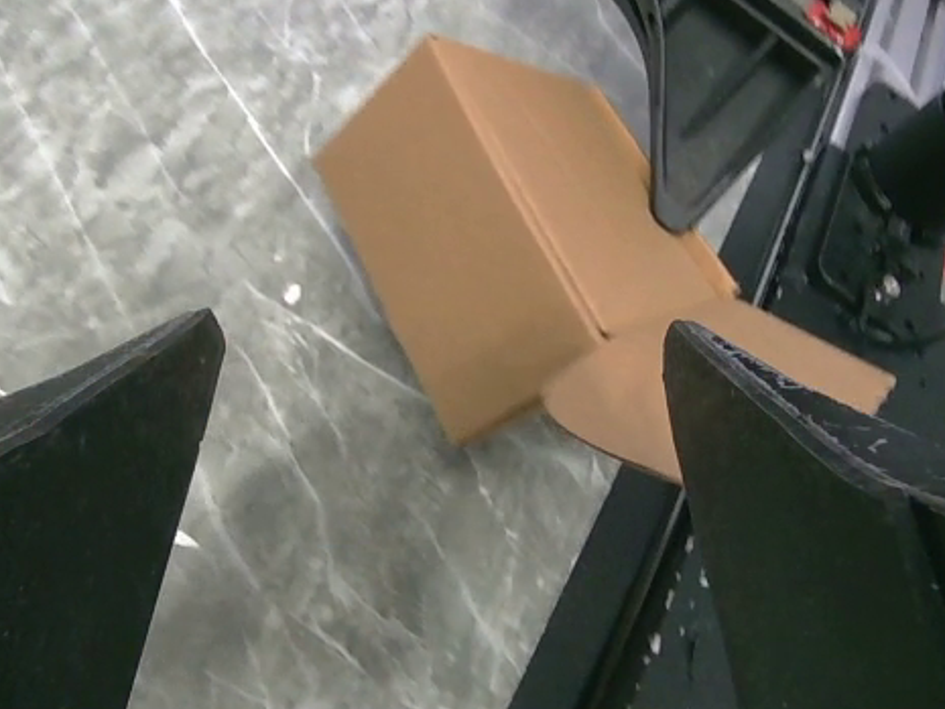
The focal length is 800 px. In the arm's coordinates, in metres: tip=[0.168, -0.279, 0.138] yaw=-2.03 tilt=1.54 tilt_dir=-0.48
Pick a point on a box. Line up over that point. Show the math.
Box: pixel (486, 179)
Going straight down, the gripper lands at: (300, 527)
Offset right in the picture: about 0.021 m
Offset up in the picture: about 0.066 m
Picture right, in the arm's axes = (cos(yaw), sin(yaw)) = (cos(-2.03), sin(-2.03)) = (-0.443, -0.896)
Picture up, in the arm's axes = (-sin(yaw), cos(yaw)) = (0.896, -0.443)
Move = offset right * picture right + offset up * picture up = 0.021 * (-0.443, -0.896) + 0.066 * (0.896, -0.443) = (0.050, -0.048) m
Goal = tip + move = (0.168, -0.279) + (0.050, -0.048) = (0.218, -0.327) m
Distance to move = sqrt(0.050^2 + (-0.048)^2) = 0.069 m
Lined up already (within 0.02 m)? 0.069 >= 0.02, so no
